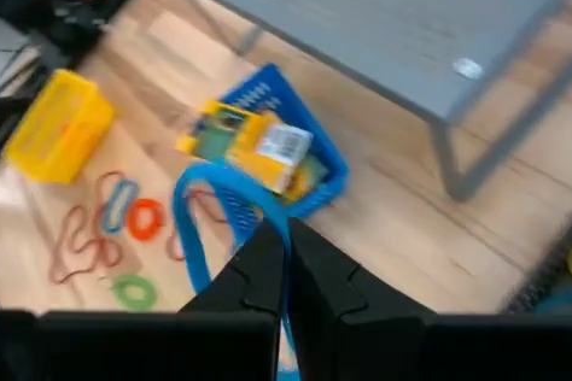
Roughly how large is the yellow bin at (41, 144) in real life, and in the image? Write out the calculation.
Physical span ≈ 15.8 cm
Edges: (30, 177), (91, 82)
Span in the image = √((91 - 30)² + (177 - 82)²) = 113 px
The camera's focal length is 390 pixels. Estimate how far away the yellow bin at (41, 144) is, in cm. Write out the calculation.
Distance = focal length · physical span / span in the image = 390 · 15.8 / 113 = 54.5 cm
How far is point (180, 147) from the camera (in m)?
0.385
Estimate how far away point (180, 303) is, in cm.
40.8
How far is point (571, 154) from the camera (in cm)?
29.7
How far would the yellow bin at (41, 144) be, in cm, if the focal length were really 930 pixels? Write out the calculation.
Distance = focal length · physical span / span in the image = 930 · 15.8 / 113 = 130.0 cm
